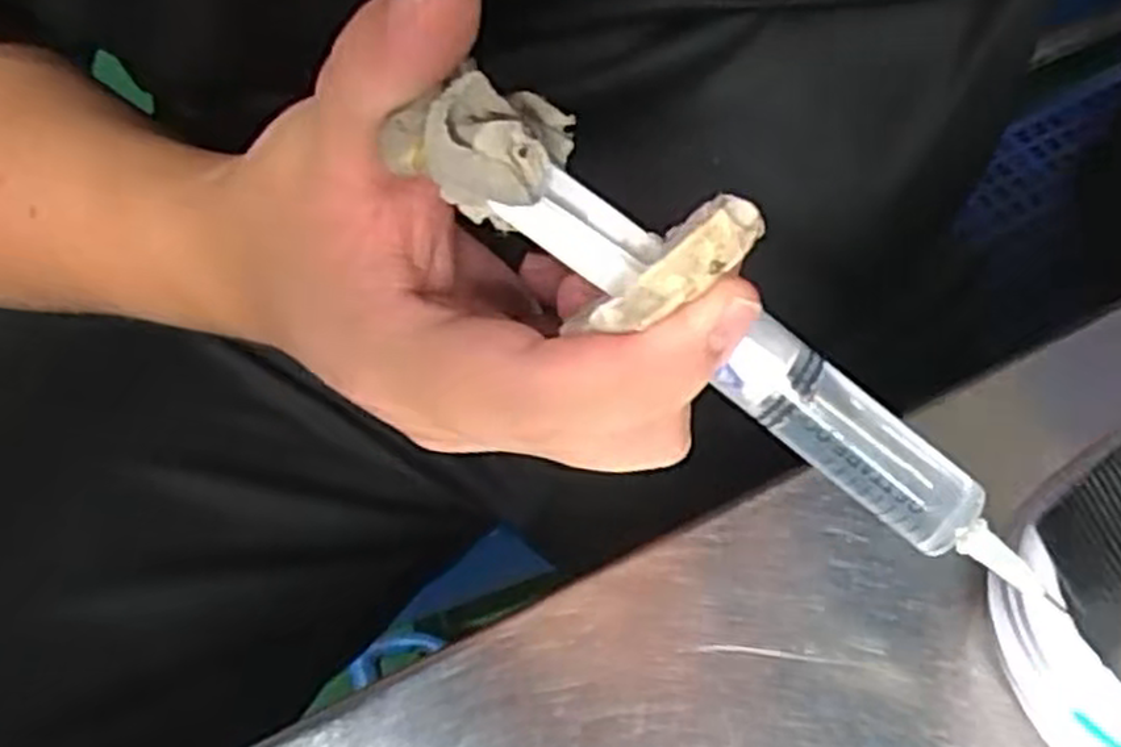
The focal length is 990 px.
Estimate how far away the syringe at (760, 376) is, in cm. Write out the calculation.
Edge pixels: (388, 120), (1064, 607)
True size ≈ 14.6 cm
Size in the image = √((1064 − 388)² + (607 − 120)²) = 833 px
Depth = focal length × true size / size in the image = 990 × 14.6 / 833 = 17.4 cm
